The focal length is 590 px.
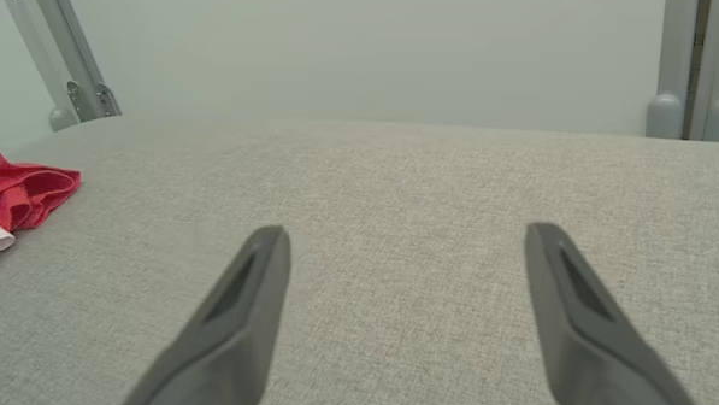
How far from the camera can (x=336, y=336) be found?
0.920 feet

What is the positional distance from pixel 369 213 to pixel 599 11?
49.8cm

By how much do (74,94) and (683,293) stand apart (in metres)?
1.07

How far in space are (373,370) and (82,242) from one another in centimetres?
23.9

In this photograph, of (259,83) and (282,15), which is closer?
(282,15)

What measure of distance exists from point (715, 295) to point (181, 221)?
310 mm

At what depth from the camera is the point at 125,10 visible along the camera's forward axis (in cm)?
102.4

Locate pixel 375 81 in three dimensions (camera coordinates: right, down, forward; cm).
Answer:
(2.5, -18.2, 88.7)

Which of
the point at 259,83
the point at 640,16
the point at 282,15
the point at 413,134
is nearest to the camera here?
the point at 413,134

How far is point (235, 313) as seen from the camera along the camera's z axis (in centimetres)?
8.9

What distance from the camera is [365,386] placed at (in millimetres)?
255

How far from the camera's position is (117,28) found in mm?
1057

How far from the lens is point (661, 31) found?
68.0 centimetres

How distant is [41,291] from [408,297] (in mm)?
224

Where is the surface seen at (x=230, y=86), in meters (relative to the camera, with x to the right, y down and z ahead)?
(-0.218, -0.198, 1.016)

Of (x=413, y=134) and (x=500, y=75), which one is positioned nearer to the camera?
(x=413, y=134)

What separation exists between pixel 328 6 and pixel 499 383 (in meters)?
0.72

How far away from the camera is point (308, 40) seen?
89.8 cm

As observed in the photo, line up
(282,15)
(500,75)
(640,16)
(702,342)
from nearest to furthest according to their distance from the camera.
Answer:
(702,342) → (640,16) → (500,75) → (282,15)

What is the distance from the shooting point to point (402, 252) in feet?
1.06

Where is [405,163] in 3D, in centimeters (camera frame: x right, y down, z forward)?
(3.3, -2.8, 41.5)

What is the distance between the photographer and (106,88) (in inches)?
45.50

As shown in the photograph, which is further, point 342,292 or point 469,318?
point 342,292
